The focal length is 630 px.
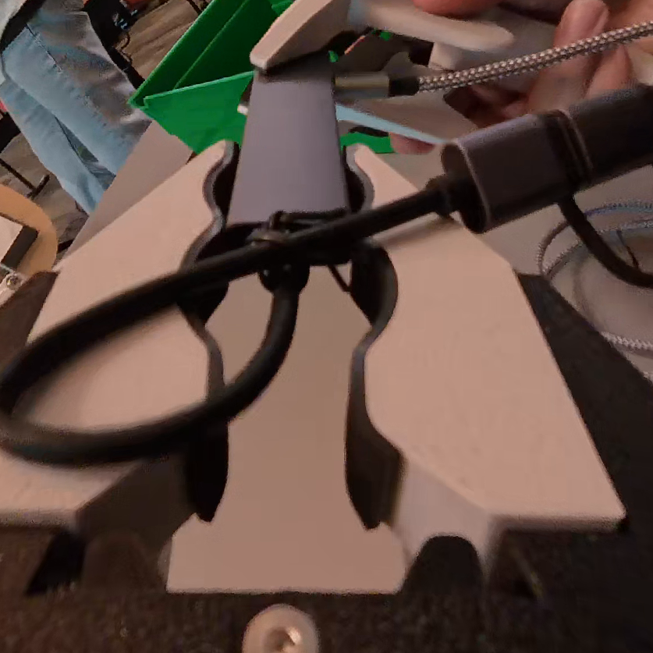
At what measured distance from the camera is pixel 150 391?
78 mm

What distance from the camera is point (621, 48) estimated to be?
0.201 m

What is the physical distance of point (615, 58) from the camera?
20.0 cm

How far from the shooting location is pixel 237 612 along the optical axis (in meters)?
0.057

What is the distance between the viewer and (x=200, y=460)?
76 mm

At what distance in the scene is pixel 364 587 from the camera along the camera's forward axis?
0.287 metres
